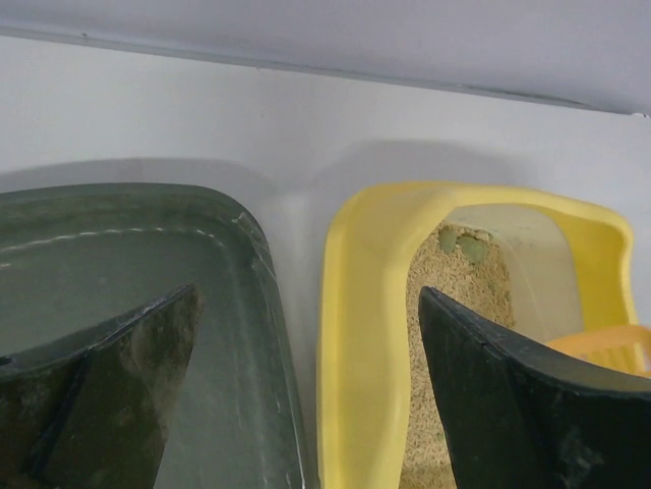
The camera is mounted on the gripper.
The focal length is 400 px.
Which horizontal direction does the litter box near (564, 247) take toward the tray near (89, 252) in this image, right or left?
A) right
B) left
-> B
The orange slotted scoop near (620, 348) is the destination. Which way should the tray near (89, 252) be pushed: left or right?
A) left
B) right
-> B
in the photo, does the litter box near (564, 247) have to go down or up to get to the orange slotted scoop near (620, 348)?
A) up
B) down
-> B
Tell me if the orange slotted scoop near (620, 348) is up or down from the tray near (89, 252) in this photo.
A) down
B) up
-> A
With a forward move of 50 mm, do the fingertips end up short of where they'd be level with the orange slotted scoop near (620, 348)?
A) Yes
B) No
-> A
